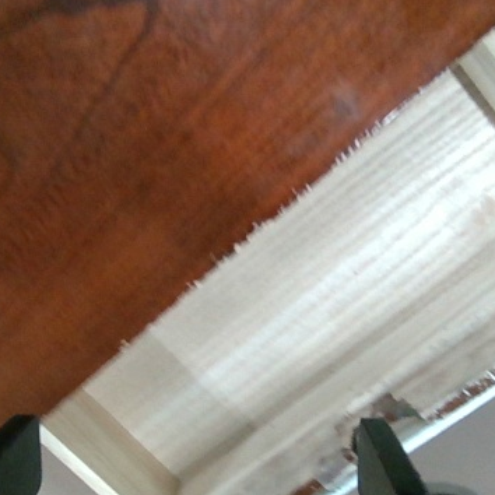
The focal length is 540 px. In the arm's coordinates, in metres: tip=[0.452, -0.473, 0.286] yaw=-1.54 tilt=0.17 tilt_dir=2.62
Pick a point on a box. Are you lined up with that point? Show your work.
Box: pixel (62, 108)
Where the gripper would land: (241, 278)
Gap right in the picture ≈ -0.068 m
Gap up in the picture ≈ 0.102 m
Picture right, in the arm's axes = (cos(yaw), sin(yaw)) = (cos(-1.54), sin(-1.54)) = (0.031, -1.000)
Picture up, in the arm's axes = (-sin(yaw), cos(yaw)) = (1.000, 0.031)
Move = gap right × picture right + gap up × picture up = -0.068 × (0.031, -1.000) + 0.102 × (1.000, 0.031) = (0.100, 0.071) m
Target = tip + move = (0.452, -0.473) + (0.100, 0.071) = (0.552, -0.402) m
Distance to move = √(0.100² + 0.071²) = 0.123 m
Lined up (within 0.02 m)? 0.123 ≥ 0.02, so no
